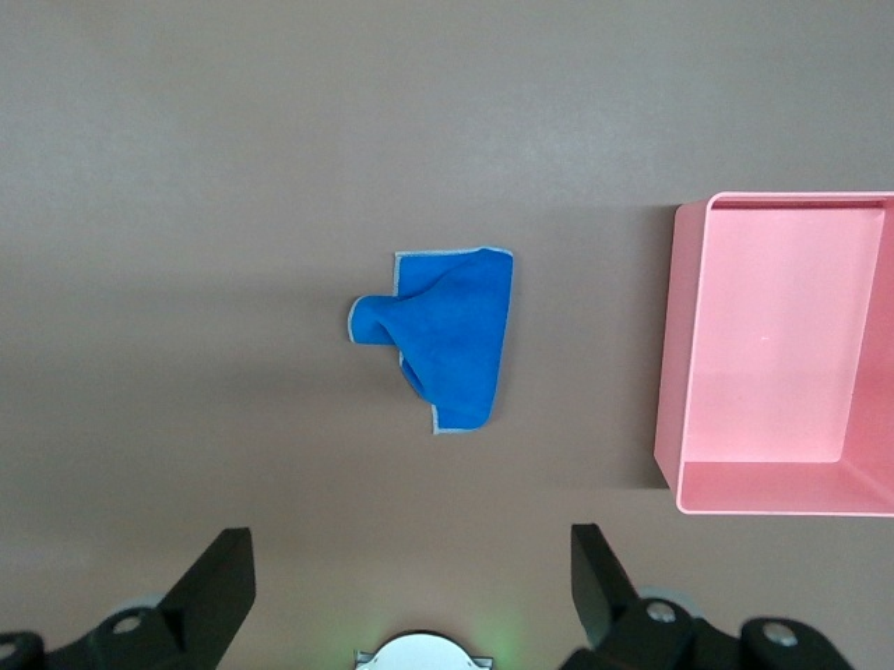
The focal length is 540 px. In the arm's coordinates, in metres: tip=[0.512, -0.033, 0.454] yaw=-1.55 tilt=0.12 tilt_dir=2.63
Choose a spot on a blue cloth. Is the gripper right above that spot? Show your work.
Blue cloth: at (444, 314)
Spot straight below the gripper: (460, 305)
Gap right in the image ≈ -0.016 m
Gap up in the image ≈ -0.009 m
Image right, in the arm's axes = (cos(yaw), sin(yaw)) = (cos(-1.55), sin(-1.55)) = (0.021, -1.000)
Image up, in the arm's axes = (-sin(yaw), cos(yaw)) = (1.000, 0.021)
Move = gap right × image right + gap up × image up = -0.016 × (0.021, -1.000) + (-0.009) × (1.000, 0.021) = (-0.009, 0.016) m
Target = tip + move = (0.512, -0.033) + (-0.009, 0.016) = (0.503, -0.017) m
Length of the move = √((-0.009)² + 0.016²) = 0.018 m
Lined up (within 0.02 m)? 0.018 < 0.02, so yes
